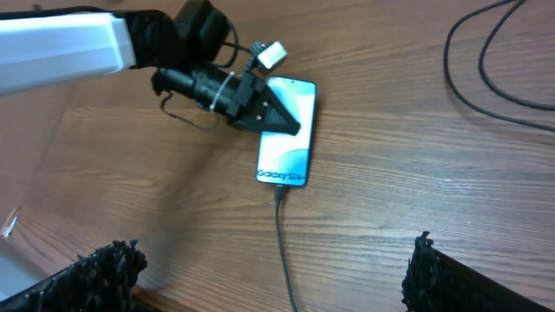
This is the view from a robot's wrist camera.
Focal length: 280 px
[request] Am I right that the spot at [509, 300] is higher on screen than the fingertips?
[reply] no
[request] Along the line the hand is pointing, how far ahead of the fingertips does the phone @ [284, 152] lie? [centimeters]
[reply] 30.5 centimeters
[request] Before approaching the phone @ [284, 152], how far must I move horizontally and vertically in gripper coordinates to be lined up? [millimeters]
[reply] right 11 millimeters; down 97 millimeters
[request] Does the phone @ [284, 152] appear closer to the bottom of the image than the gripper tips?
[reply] no
